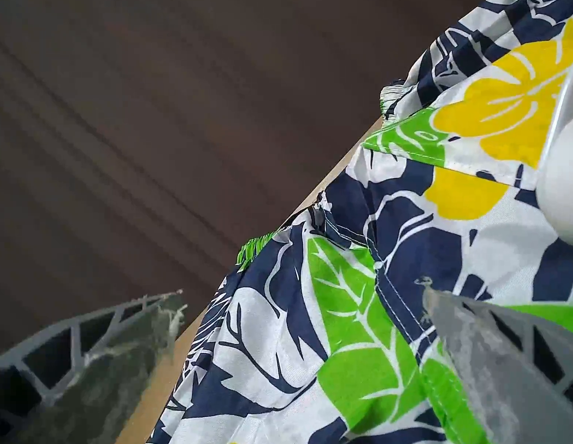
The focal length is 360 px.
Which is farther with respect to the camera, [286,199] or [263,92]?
[286,199]

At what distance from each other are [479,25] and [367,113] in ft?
2.770

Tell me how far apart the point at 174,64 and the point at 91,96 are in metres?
0.276

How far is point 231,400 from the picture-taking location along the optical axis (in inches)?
8.72

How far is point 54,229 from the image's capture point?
46.07 inches

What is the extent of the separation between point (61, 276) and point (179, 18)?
3.100 ft

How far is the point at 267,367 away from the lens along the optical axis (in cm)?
23.2

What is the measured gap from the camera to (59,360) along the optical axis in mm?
73

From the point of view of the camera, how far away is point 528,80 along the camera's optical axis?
17.9cm

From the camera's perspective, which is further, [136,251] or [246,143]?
[136,251]

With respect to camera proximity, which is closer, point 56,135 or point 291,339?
point 291,339

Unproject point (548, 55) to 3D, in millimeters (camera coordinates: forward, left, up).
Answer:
(174, -149, 94)

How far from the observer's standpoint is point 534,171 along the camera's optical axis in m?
0.141

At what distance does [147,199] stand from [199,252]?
0.235m

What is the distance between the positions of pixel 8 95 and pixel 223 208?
78.9 centimetres

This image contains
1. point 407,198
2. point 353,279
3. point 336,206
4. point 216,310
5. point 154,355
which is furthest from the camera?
point 216,310

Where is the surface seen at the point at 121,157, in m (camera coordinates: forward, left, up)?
(1.097, 0.514, 0.197)

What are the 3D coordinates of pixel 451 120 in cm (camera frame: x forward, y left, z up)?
(19.6, -9.6, 5.9)

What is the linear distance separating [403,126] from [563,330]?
175 mm

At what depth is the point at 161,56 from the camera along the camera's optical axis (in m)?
1.017

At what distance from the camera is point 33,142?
108.1cm

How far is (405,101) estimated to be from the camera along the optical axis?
275 mm

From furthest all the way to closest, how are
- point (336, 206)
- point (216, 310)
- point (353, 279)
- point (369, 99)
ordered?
point (369, 99) → point (216, 310) → point (336, 206) → point (353, 279)
